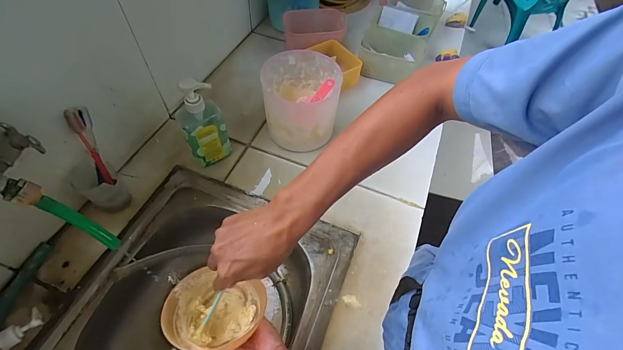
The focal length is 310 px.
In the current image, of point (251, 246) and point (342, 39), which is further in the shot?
point (342, 39)

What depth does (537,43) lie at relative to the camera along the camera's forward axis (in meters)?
0.269

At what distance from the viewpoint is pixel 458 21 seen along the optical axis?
3.354 feet

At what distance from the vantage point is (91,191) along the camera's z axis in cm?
51.9

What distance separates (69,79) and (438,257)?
0.615 m

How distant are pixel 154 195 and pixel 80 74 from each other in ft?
0.800

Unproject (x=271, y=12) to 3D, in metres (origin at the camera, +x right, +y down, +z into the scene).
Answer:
(-0.120, -0.485, 0.923)

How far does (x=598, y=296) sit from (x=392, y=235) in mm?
418

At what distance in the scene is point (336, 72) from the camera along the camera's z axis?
0.648 metres

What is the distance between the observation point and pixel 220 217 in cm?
65.5

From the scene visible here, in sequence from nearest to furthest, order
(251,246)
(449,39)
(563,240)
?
(563,240) < (251,246) < (449,39)

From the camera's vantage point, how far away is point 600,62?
0.218 m

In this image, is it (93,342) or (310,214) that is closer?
(310,214)

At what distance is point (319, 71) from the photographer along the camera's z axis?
2.258ft

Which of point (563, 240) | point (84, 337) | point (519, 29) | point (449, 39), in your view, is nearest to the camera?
point (563, 240)

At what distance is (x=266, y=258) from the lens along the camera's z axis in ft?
1.132

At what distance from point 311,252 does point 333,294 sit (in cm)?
8.6

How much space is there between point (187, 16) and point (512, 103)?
1.088 metres

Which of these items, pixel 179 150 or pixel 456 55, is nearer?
pixel 179 150

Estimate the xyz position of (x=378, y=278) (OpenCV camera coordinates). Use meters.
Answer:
(0.116, 0.181, 0.540)

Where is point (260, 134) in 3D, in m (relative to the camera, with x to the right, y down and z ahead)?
(-0.117, -0.094, 0.714)

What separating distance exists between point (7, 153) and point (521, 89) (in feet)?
1.925

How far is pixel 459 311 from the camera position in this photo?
0.287 meters
